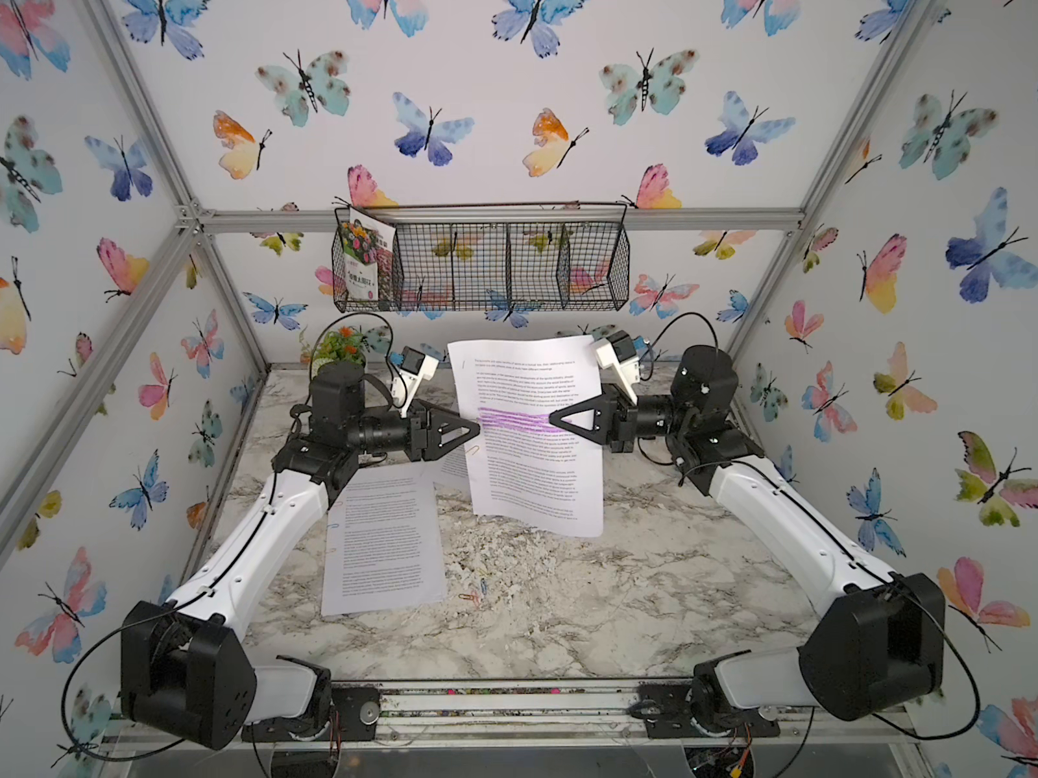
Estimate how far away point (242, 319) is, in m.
1.13
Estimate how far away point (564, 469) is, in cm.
69.0
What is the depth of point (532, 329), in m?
1.19
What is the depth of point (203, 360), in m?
1.04
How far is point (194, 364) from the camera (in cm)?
100.8
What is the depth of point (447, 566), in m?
0.91
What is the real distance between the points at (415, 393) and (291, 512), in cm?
22.2
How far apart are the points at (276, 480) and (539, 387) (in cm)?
34.1
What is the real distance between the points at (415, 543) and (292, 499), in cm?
44.9
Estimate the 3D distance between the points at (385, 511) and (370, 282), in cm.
45.0
